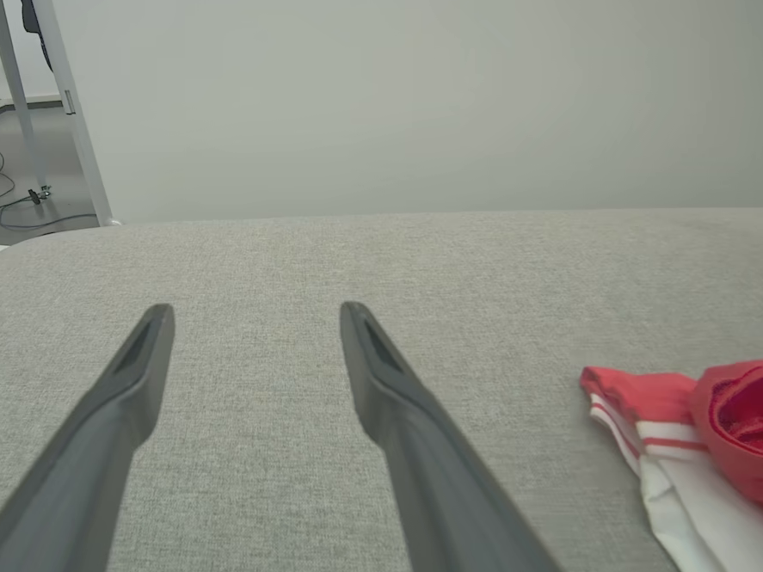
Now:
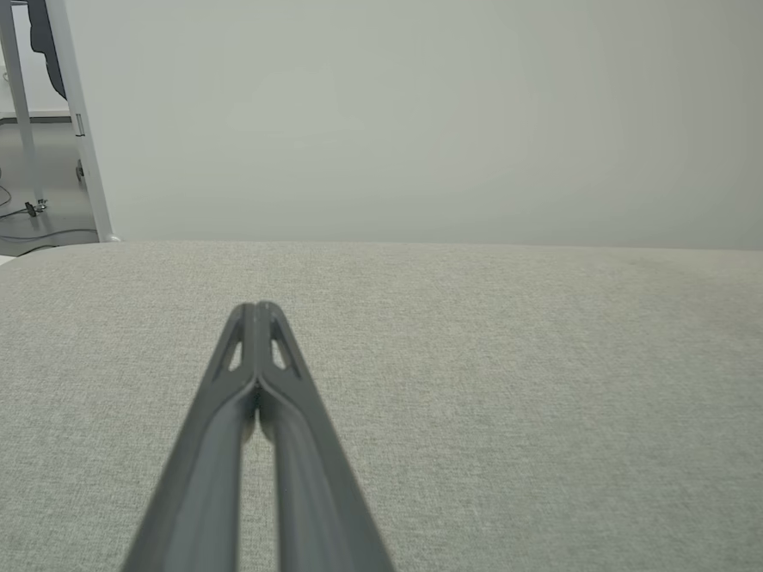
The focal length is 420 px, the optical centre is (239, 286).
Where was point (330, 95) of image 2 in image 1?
[338, 52]
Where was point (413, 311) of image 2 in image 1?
[442, 291]
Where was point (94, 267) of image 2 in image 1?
[85, 254]
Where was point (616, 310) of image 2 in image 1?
[678, 281]
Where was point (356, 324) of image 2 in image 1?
[377, 309]
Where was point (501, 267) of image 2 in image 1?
[539, 235]
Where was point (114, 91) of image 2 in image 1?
[103, 63]
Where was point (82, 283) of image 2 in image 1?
[71, 273]
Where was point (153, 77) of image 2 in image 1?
[143, 45]
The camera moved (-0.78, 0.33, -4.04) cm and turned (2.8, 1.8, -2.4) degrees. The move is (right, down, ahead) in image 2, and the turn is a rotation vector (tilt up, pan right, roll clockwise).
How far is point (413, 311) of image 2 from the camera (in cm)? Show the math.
In image 1: (442, 291)
Lens distortion: small
Corrected for the turn = (442, 291) rotated by (-2.8, -1.8, 2.4) degrees = (426, 319)
Disparity in x = 426 - 413 = 13 px
Pixels from centre = 426 - 239 = 187 px
Depth = (focal length * move right - pixels from centre * move ahead) / disparity = (420 * (-0.78) - 187 * (-4.04)) / 13 = (-327.6 - (-755.48)) / 13 = 427.88 / 13 = 32.9 cm
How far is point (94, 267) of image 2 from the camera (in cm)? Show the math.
In image 1: (85, 254)
Lens distortion: small
Corrected for the turn = (85, 254) rotated by (-2.8, -1.8, 2.4) degrees = (71, 268)
Disparity in x = 71 - 94 = -23 px
Pixels from centre = 71 - 239 = -168 px
Depth = (focal length * move right - pixels from centre * move ahead) / disparity = (420 * (-0.78) - (-168) * (-4.04)) / (-23) = (-327.6 - 678.72) / (-23) = -1006.32 / (-23) = 43.8 cm
